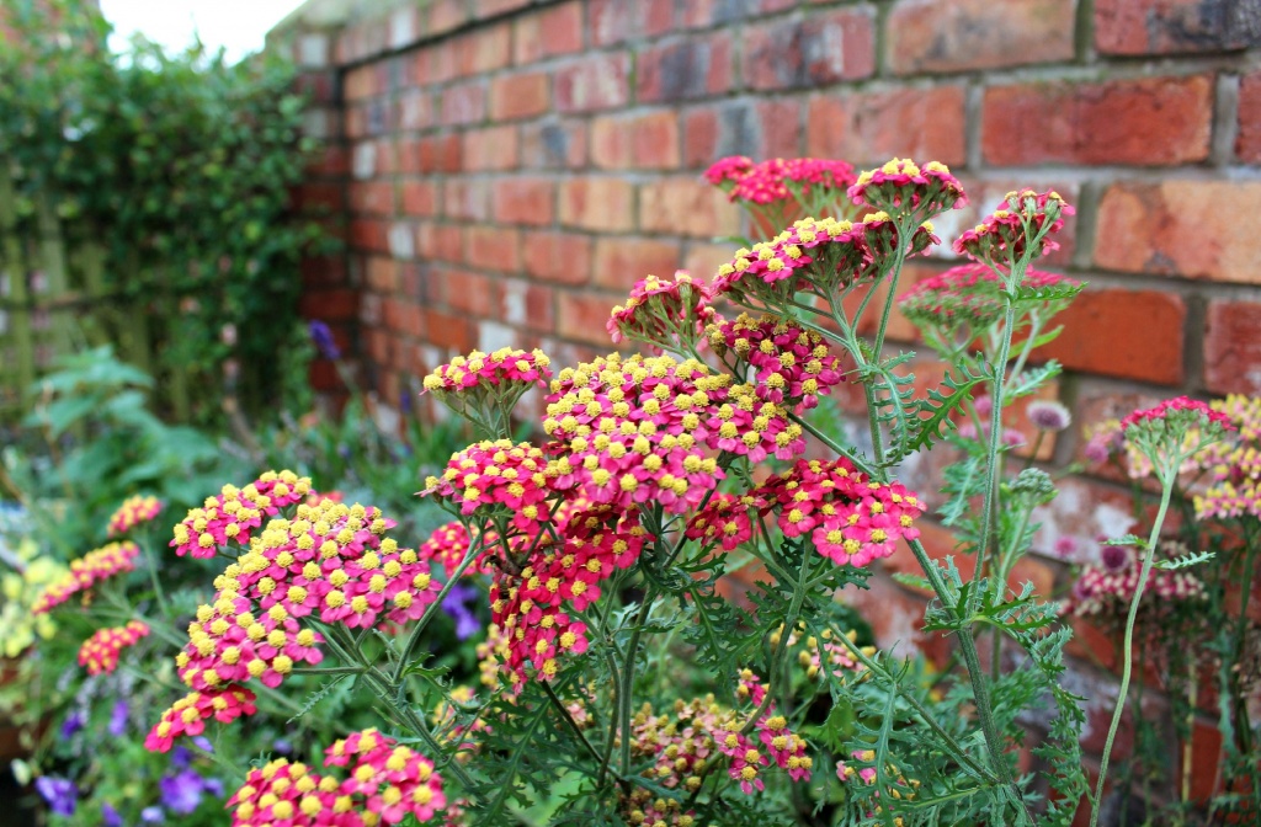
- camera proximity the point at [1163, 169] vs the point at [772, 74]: The point at [1163, 169]
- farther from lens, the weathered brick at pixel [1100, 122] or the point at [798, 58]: The point at [798, 58]
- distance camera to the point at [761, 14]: 1.45 m
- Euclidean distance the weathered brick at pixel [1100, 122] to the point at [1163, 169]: 0.07 m
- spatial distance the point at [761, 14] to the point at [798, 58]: 0.08 m
